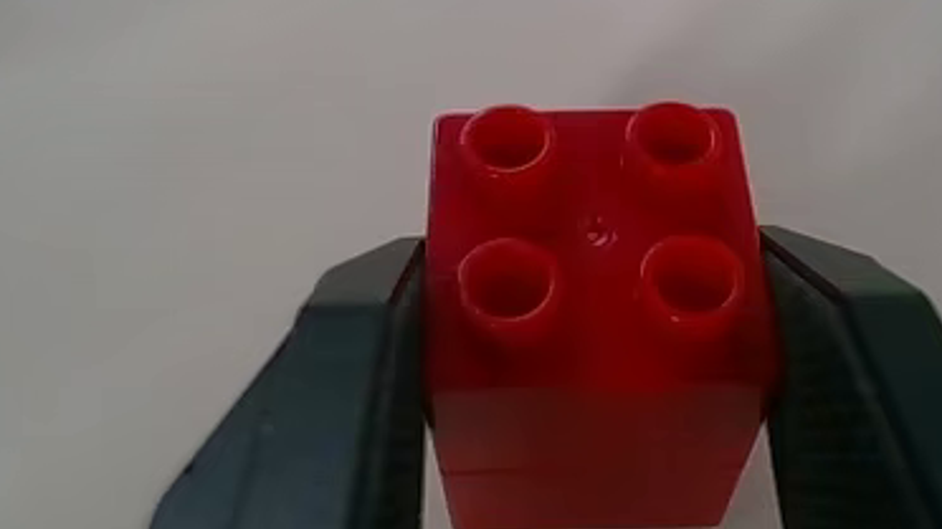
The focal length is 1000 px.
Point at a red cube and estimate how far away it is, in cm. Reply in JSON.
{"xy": [596, 315], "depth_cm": 8.4}
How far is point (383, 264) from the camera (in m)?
0.086
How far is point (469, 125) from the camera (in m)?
0.092
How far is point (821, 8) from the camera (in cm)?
16.2
